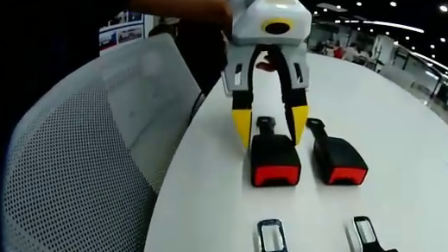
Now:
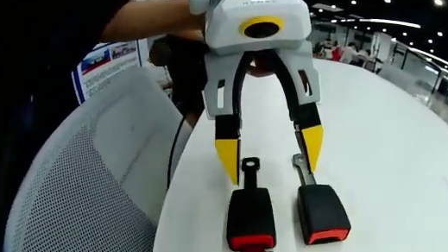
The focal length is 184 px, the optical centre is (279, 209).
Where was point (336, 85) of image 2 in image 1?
[340, 78]
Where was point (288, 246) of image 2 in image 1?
[308, 184]
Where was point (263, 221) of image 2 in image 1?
[287, 156]
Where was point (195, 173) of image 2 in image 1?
[213, 127]
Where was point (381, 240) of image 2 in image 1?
[392, 192]
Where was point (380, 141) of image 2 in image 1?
[383, 122]
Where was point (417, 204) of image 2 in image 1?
[420, 172]
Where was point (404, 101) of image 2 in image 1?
[404, 98]
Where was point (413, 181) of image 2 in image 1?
[415, 155]
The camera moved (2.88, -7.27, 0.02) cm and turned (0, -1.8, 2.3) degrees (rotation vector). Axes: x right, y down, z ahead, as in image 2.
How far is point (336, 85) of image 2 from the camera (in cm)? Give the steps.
In image 1: (340, 78)
Lens distortion: too large to triangulate
Depth by eye ≈ 60.1 cm
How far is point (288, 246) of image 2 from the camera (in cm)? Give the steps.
In image 1: (308, 184)
Lens distortion: small
Without the rotation = (308, 184) rotated by (0, 1.8, -2.3) degrees = (313, 183)
Shift in y = 183 − 246 = -63 px
Pixels from centre = 183 − 209 = -26 px
Depth = (focal length × move down − pixels from centre × move ahead) / shift = (184 × (-7.27) − (-26) × 0.02) / (-63) = (-1337.68 − (-0.52)) / (-63) = -1337.16 / (-63) = 21.2 cm
